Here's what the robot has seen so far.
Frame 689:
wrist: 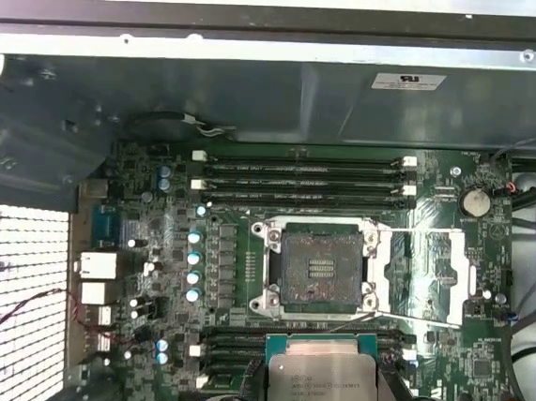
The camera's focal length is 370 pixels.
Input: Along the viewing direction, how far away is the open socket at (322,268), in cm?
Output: 27.1cm
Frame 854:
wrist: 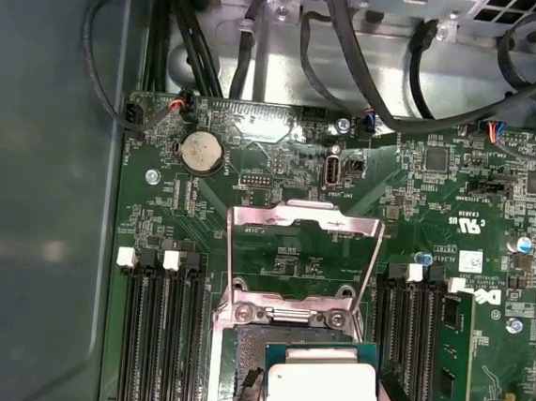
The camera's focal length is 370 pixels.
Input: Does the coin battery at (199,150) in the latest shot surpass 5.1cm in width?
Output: no
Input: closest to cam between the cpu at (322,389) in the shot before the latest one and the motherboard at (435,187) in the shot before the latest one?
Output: the cpu
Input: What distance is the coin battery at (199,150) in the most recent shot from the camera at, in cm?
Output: 18.5cm
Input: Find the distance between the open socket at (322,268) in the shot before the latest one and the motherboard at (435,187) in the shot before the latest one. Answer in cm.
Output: 10.5cm
